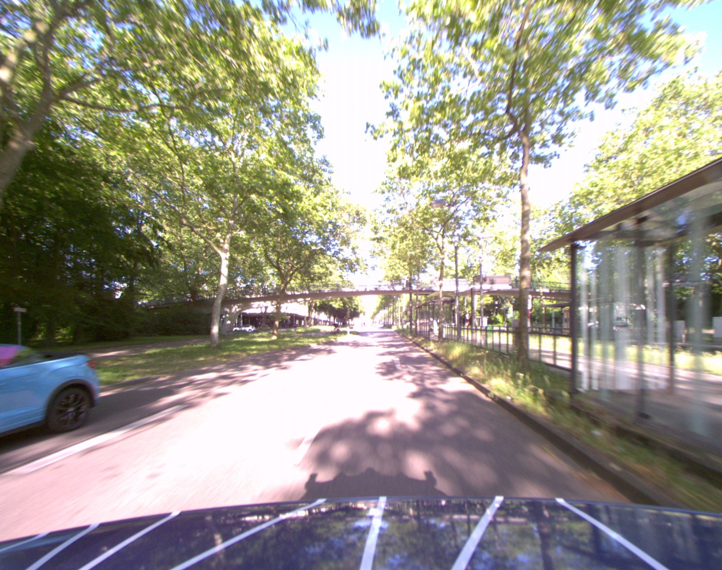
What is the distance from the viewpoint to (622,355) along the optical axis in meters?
4.61

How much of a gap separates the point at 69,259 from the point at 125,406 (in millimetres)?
18830

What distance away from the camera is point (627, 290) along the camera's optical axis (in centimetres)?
471

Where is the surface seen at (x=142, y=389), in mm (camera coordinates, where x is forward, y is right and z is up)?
(9809, -6045, -2956)

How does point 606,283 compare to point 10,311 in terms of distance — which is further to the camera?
point 10,311

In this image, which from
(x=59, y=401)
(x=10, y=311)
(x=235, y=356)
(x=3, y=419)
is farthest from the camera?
(x=10, y=311)

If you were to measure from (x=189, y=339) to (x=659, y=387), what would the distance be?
32.4 metres

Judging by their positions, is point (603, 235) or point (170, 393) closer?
point (603, 235)

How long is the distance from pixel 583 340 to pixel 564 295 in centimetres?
4542

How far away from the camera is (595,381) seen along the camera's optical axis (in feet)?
15.0

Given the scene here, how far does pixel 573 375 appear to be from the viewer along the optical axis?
4.56 meters

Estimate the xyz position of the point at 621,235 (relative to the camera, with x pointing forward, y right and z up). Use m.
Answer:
(4.75, 3.71, 0.69)

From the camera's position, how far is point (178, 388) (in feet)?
31.8

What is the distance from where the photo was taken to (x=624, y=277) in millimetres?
4777

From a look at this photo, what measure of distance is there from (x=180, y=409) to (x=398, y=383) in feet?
16.5

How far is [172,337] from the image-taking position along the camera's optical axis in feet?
98.3

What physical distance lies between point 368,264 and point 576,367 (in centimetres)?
2533

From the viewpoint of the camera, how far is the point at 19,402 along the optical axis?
189 inches

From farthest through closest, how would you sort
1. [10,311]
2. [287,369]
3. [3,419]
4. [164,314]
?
[164,314] → [10,311] → [287,369] → [3,419]

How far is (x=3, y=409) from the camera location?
15.1ft

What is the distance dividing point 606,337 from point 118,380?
39.6 ft

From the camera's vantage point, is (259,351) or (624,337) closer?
(624,337)

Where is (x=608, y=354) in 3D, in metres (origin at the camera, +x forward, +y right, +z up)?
(4.60, 3.55, -1.00)
